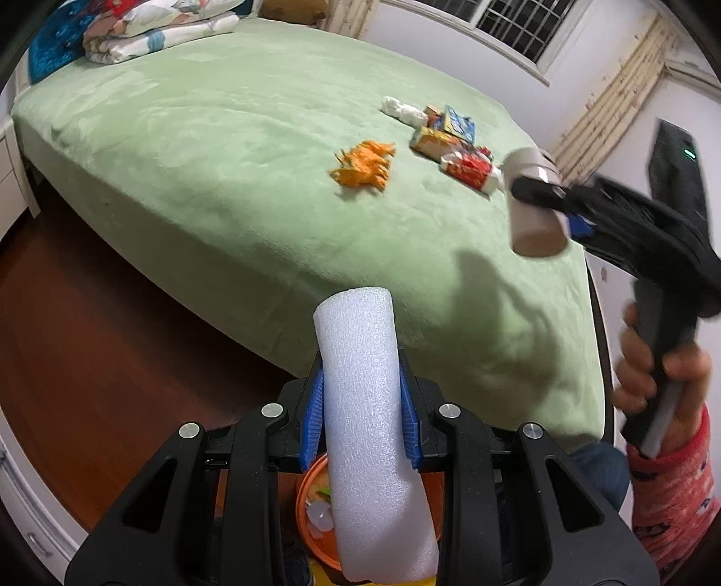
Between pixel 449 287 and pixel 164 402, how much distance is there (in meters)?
0.654

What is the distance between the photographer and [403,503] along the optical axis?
67 mm

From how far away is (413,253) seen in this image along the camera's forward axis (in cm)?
23.2

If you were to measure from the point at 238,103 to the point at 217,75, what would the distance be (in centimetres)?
20.8

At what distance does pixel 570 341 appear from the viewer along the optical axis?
0.252 meters

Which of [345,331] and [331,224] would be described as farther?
[331,224]

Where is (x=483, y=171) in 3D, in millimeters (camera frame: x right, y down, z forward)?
(164, -165, 324)

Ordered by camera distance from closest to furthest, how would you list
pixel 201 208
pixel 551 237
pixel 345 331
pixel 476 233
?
pixel 345 331 < pixel 551 237 < pixel 201 208 < pixel 476 233

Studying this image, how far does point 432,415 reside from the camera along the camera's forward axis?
7.7cm

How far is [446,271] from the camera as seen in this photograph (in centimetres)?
23.2

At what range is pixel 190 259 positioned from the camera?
264 millimetres

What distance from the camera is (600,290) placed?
4.554 feet

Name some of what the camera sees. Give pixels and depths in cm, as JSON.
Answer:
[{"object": "wrappers", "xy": [454, 145], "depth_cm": 33.3}, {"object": "bed", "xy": [235, 180], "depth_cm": 22.1}]

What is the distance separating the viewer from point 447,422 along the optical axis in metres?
0.070

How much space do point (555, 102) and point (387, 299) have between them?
259.7 centimetres

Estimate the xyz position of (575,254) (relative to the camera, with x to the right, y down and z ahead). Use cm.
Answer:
(39.3, -7.1, 39.6)

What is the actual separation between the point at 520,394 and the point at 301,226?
26.9 cm
